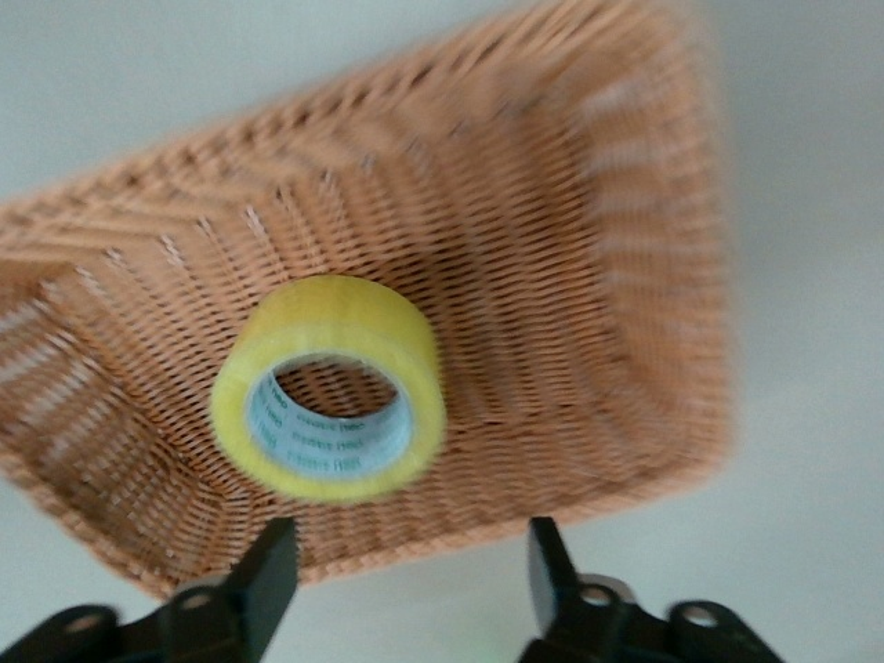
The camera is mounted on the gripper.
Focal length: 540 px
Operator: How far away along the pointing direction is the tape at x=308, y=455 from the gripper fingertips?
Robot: 5 in.
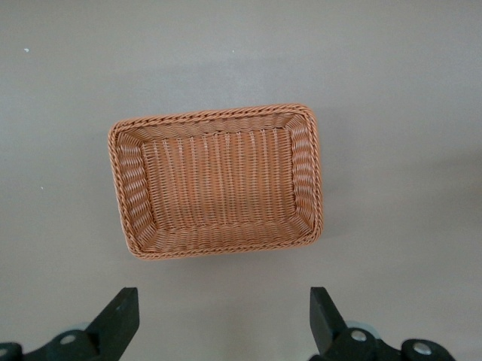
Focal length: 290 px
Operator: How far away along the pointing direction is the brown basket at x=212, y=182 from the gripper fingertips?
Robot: 15 in.
